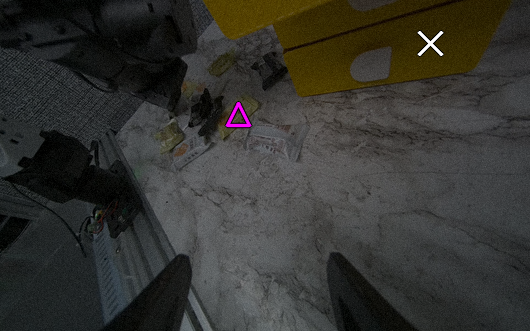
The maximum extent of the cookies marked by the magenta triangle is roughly 8.0 cm.
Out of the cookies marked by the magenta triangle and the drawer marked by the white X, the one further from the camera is the cookies.
